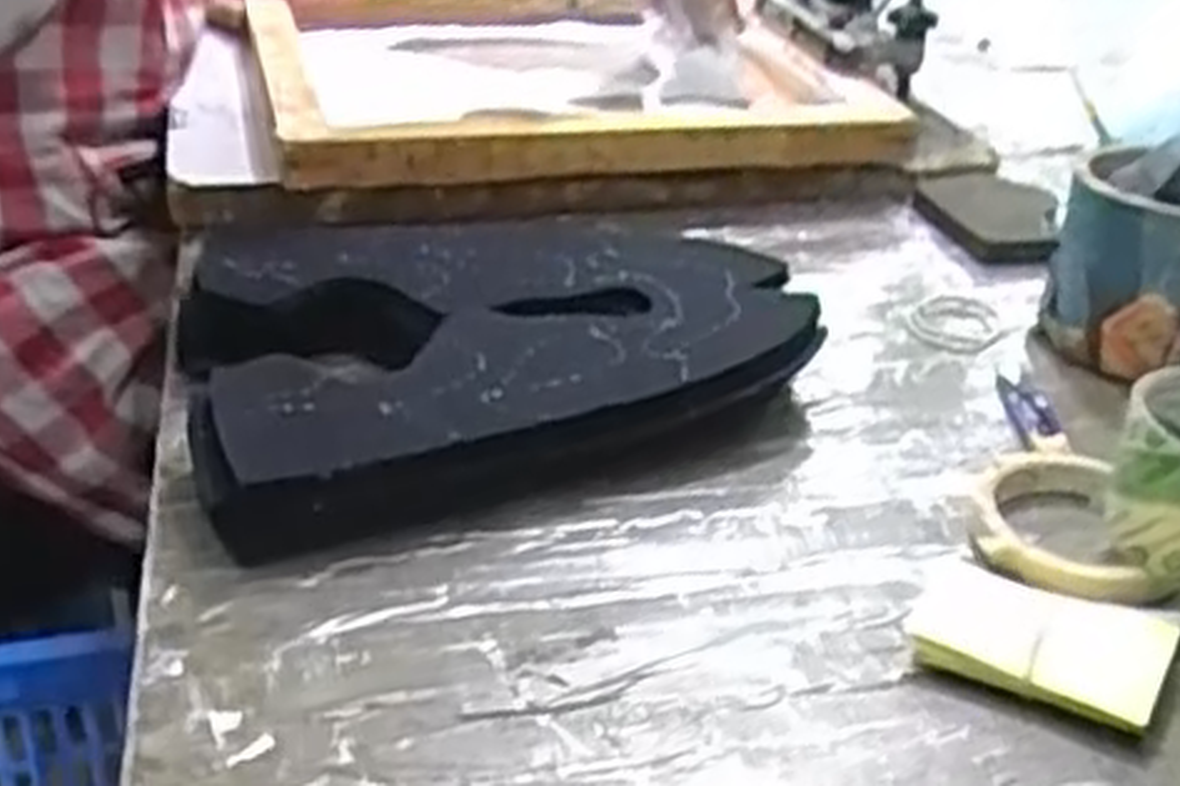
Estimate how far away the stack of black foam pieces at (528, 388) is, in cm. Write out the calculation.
Edge pixels: (190, 461), (821, 306)
Real size ≈ 33.2 cm
Apparent size = √((821 - 190)² + (461 - 306)²) = 650 px
Focal length ≈ 1410 px
Depth = focal length × real size / apparent size = 1410 × 33.2 / 650 = 72.0 cm
